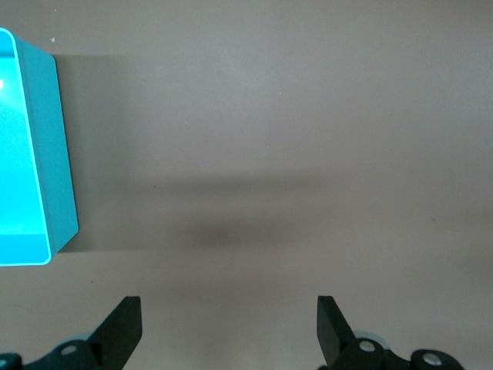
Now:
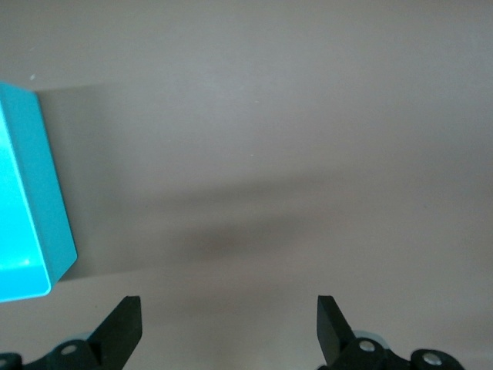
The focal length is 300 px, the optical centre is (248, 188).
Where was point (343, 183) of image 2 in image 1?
[358, 187]
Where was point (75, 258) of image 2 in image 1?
[77, 231]
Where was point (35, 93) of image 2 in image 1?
[54, 57]
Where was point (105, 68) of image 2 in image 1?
[129, 40]
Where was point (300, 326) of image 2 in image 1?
[295, 325]
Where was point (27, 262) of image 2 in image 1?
[30, 229]
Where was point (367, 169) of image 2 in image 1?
[383, 175]
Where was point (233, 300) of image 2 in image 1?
[231, 291]
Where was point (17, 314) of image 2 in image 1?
[12, 280]
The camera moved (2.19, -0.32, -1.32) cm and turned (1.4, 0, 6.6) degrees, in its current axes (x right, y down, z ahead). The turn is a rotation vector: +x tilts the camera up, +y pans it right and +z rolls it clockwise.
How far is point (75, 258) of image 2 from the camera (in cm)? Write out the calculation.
Match in image 1: (77, 231)
Lens distortion: small
Without the rotation = (77, 231) rotated by (-1.4, 0, -6.6) degrees = (83, 258)
Disparity in x = 83 − 75 = 8 px, too small to triangulate
Depth ≈ 54.6 cm
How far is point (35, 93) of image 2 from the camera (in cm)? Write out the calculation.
Match in image 1: (54, 57)
Lens distortion: small
Without the rotation = (54, 57) rotated by (-1.4, 0, -6.6) degrees = (43, 88)
Disparity in x = 43 − 35 = 8 px, too small to triangulate
Depth ≈ 49.1 cm
